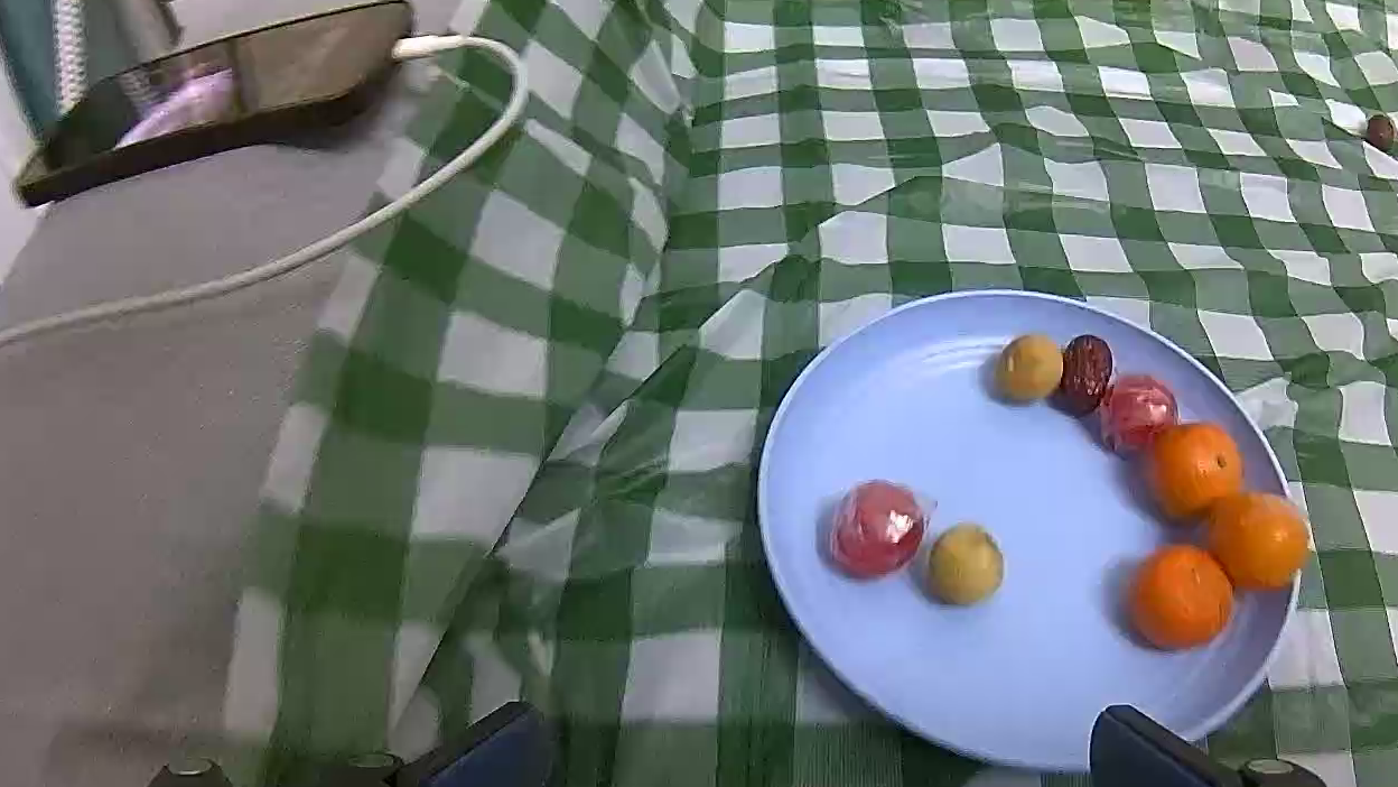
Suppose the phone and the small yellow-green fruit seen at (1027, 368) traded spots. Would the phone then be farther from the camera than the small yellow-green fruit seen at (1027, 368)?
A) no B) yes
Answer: B)
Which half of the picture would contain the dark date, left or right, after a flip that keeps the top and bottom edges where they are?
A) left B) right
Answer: A)
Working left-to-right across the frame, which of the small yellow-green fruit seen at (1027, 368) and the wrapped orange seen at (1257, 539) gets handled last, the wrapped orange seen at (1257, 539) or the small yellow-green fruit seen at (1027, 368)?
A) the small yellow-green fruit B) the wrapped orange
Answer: B)
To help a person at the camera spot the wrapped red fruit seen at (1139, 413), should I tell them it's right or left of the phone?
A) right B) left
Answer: A)
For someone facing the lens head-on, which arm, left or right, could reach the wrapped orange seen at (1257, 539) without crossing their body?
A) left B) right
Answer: A)
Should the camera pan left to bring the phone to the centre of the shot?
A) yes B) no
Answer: A)
